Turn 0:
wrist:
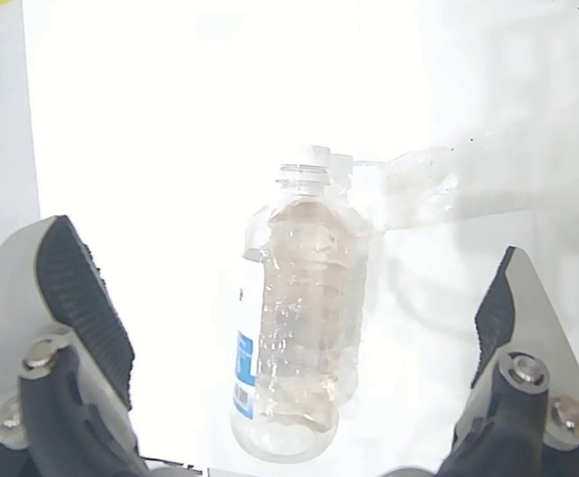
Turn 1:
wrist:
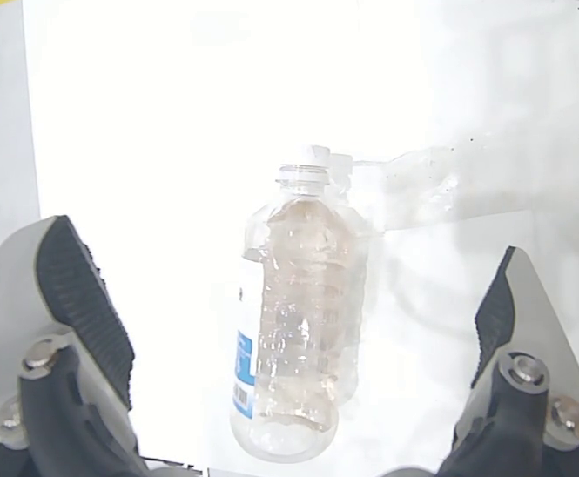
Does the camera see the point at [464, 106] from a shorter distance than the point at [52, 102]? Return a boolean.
true
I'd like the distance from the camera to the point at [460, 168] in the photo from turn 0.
24.4 cm
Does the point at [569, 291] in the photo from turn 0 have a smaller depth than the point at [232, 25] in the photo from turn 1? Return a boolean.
true
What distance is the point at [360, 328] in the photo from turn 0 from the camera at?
27.3 cm
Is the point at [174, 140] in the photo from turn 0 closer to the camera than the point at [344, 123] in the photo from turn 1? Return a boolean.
false
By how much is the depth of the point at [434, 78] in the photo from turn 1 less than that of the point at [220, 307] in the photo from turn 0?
6.2 cm
